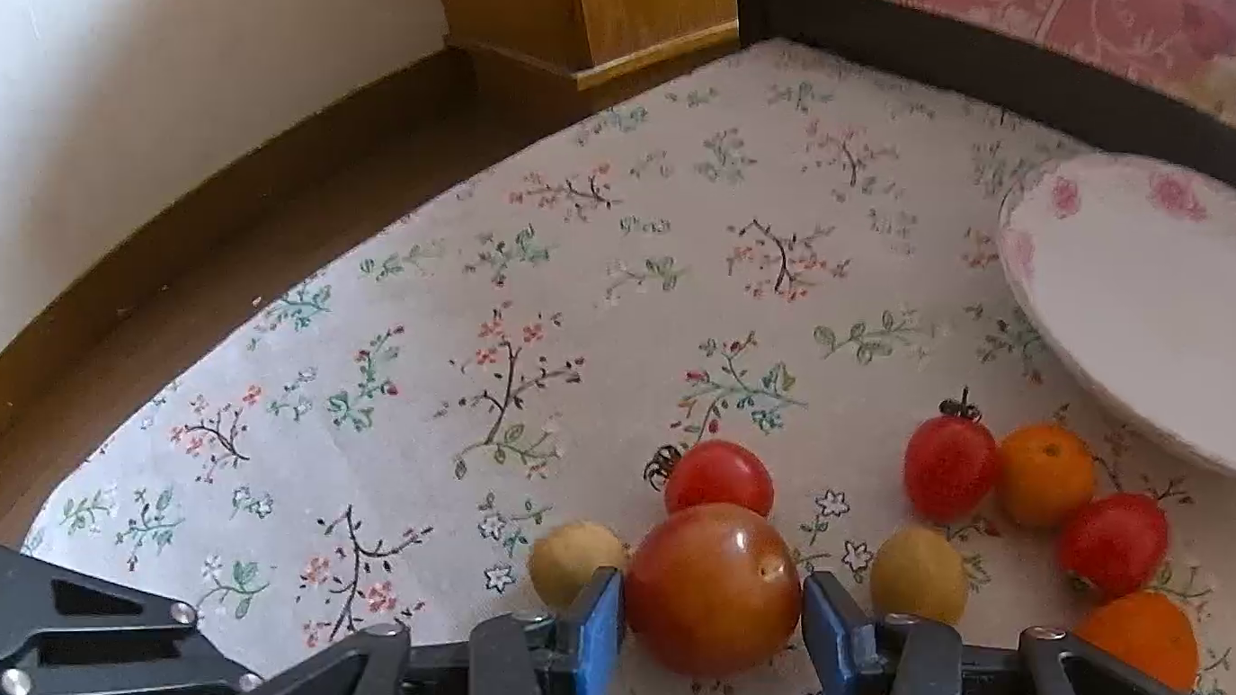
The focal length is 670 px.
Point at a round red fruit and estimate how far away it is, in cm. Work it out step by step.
Position in the image: (954, 465)
Edges: (926, 421), (973, 509)
Span in pixels = sqrt((973 - 926)^2 + (509 - 421)^2) = 100 px
True span: about 2.8 cm
Depth = focal length * true span / span in pixels = 670 * 2.8 / 100 = 18.8 cm
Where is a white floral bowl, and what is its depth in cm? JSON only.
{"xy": [1188, 307], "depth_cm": 22.2}
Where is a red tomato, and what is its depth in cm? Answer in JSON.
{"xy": [1113, 542], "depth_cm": 15.3}
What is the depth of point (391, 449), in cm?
21.8
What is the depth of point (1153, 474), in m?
0.186
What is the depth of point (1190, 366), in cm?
20.4
